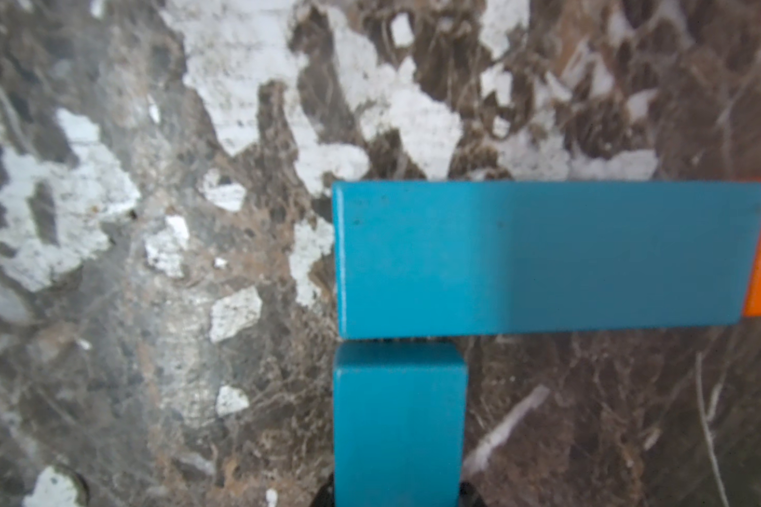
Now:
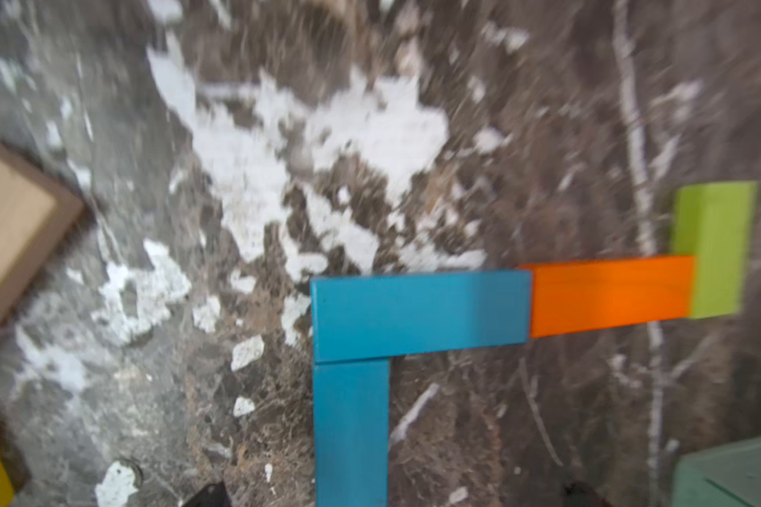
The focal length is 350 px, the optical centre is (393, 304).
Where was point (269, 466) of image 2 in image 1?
[272, 493]
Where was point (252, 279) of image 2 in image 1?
[239, 189]
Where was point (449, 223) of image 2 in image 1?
[597, 94]
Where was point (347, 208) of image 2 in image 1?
[406, 57]
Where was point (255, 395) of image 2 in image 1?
[248, 384]
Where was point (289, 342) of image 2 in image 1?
[302, 301]
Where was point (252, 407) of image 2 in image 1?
[244, 402]
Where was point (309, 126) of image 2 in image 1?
out of view
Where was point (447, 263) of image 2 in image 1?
[585, 172]
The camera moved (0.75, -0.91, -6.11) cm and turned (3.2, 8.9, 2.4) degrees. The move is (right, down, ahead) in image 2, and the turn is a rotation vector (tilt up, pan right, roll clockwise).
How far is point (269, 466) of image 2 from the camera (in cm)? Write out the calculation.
Match in image 1: (272, 493)
Lens distortion: small, but non-square pixels can throw off triangulation
Estimated depth ≈ 14.7 cm
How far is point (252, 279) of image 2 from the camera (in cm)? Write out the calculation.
Match in image 1: (239, 189)
Lens distortion: small
Corrected for the turn = (239, 189) rotated by (-3.2, -8.9, -2.4) degrees = (167, 209)
Shift in x = 167 - 252 = -85 px
Pixels from centre = 167 - 393 = -226 px
Depth = (focal length × move right - pixels from centre × move ahead) / shift = (350 × 0.75 - (-226) × (-6.11)) / (-85) = (262.5 - 1380.86) / (-85) = -1118.36 / (-85) = 13.2 cm
